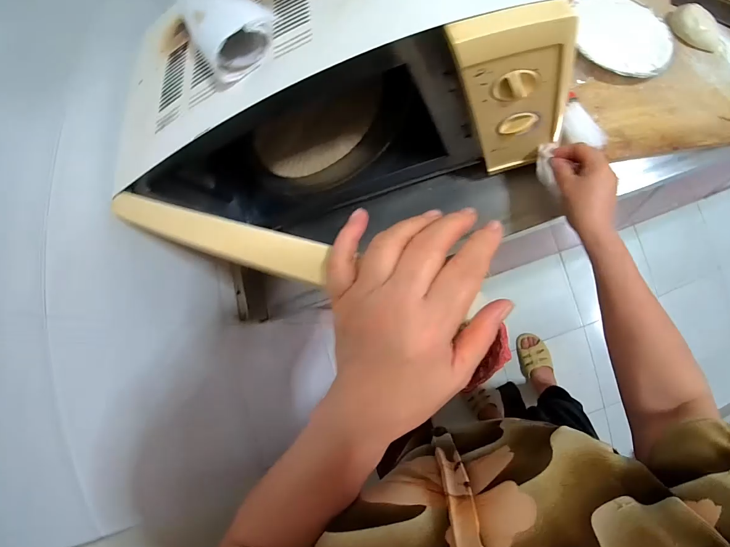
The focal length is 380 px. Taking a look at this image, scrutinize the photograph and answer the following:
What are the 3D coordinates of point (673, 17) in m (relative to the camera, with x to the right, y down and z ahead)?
(0.527, -0.457, 0.382)

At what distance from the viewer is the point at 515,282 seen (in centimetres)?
165.0

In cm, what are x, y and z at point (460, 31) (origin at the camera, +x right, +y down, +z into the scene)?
(6.4, -17.6, 22.8)

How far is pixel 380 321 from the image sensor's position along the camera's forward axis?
201 millimetres

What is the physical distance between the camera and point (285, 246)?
0.258 metres

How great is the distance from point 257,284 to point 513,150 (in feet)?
1.489

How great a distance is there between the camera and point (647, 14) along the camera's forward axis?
39.2 centimetres

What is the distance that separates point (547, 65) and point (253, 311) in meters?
0.546

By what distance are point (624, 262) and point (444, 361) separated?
0.801 feet

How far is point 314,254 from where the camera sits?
24.8cm

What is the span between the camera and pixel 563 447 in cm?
23.4

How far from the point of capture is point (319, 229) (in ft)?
1.995

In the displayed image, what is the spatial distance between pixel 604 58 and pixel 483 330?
20.29 inches

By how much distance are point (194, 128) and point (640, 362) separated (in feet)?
1.541

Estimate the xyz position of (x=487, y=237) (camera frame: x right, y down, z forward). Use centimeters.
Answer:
(6.9, -2.0, 20.7)

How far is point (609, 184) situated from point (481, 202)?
187 mm

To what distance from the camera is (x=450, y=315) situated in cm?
19.4

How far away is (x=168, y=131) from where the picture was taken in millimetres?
342
